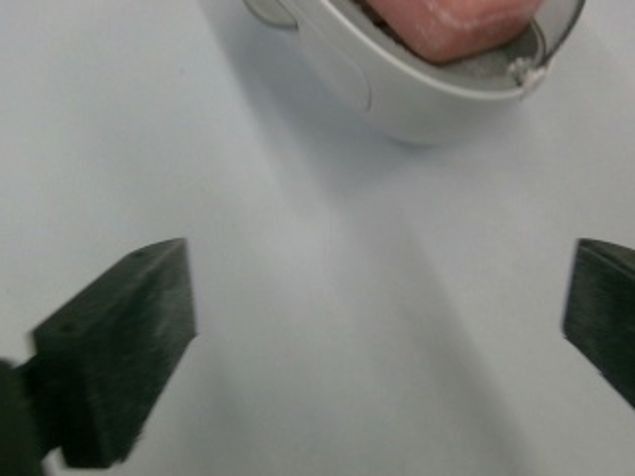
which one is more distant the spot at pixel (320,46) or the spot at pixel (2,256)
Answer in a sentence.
Comparing the spot at pixel (320,46) with the spot at pixel (2,256), the object at greater depth is the spot at pixel (2,256).
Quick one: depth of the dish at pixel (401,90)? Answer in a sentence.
From the lens, the dish at pixel (401,90) is about 124 mm away.
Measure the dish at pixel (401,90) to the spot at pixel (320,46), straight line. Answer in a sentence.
Measured in 3D, the distance from the dish at pixel (401,90) to the spot at pixel (320,46) is 29 mm.
